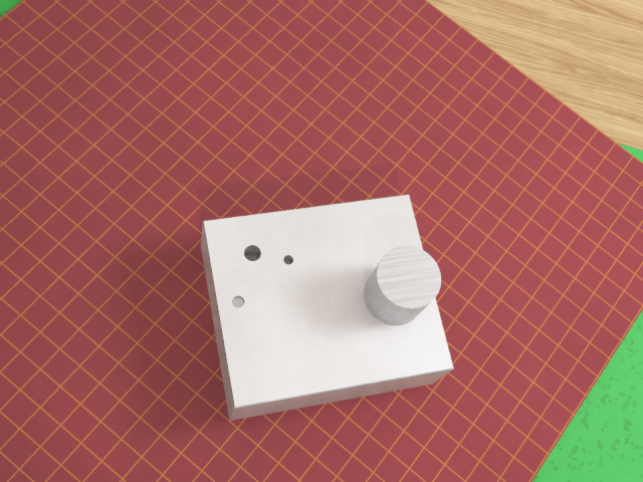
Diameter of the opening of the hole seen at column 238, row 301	0.6 centimetres
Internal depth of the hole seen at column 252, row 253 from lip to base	1.4 centimetres
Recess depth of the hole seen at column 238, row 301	0.4 centimetres
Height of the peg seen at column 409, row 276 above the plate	2.9 centimetres
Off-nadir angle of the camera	23°
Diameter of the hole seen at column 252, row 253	0.8 centimetres
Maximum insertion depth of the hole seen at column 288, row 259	0.7 centimetres
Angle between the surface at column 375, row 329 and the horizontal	0°
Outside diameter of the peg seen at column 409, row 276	3.0 centimetres
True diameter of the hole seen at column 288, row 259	0.5 centimetres
